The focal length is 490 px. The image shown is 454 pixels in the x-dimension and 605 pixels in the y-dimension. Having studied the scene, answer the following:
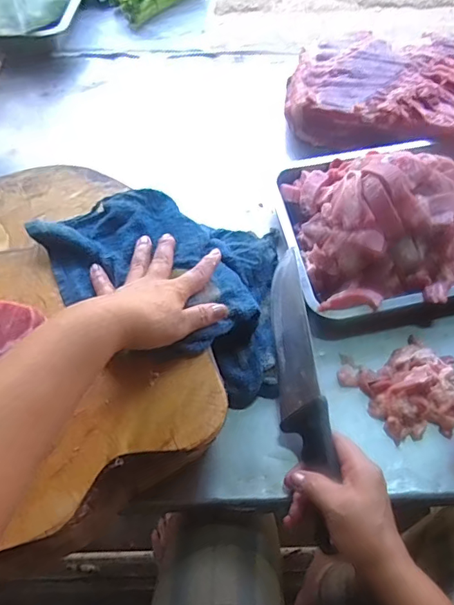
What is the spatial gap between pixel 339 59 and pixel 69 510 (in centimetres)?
71.7

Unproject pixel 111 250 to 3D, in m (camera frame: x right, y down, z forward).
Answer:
(-0.114, -0.050, 0.517)

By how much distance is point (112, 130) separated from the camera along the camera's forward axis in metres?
0.83

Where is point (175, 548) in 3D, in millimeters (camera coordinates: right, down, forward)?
(-52, 253, 489)

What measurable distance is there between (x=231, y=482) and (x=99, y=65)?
0.75 metres

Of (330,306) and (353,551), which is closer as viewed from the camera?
(353,551)

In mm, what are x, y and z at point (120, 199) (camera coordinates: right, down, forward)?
(-110, -107, 549)

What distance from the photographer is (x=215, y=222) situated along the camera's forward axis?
0.69m

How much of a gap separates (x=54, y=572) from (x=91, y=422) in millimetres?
842

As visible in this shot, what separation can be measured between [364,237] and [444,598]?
362 mm

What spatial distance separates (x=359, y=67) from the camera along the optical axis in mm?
740

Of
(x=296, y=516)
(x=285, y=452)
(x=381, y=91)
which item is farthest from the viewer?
(x=381, y=91)

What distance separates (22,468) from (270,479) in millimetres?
250

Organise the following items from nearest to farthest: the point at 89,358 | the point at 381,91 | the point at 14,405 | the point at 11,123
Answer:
the point at 14,405 → the point at 89,358 → the point at 381,91 → the point at 11,123

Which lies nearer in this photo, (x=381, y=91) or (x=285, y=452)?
(x=285, y=452)

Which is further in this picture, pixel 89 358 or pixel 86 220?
pixel 86 220

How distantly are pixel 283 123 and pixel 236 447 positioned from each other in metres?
0.53

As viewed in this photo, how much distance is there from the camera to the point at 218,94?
840 millimetres

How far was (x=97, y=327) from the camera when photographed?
35.8cm

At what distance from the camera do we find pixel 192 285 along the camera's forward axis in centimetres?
46.6

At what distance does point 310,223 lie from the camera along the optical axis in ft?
1.98

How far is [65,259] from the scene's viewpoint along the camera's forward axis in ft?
1.71

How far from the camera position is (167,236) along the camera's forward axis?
0.53 m
